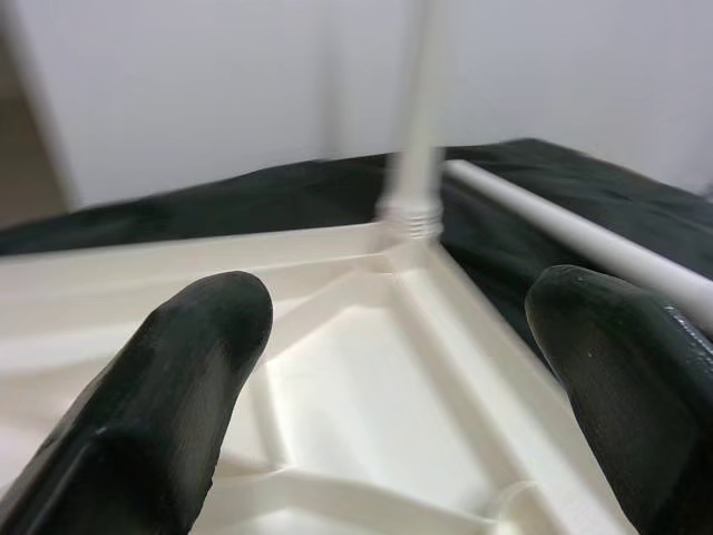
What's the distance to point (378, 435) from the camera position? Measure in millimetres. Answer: Approximately 255 millimetres.
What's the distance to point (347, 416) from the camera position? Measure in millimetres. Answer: Approximately 263 millimetres.
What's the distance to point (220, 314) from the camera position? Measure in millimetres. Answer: Approximately 77 millimetres.
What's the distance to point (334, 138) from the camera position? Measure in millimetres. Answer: Approximately 485 millimetres.
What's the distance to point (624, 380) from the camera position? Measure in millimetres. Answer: Approximately 70 millimetres.
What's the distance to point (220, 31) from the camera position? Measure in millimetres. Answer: Approximately 384 millimetres.
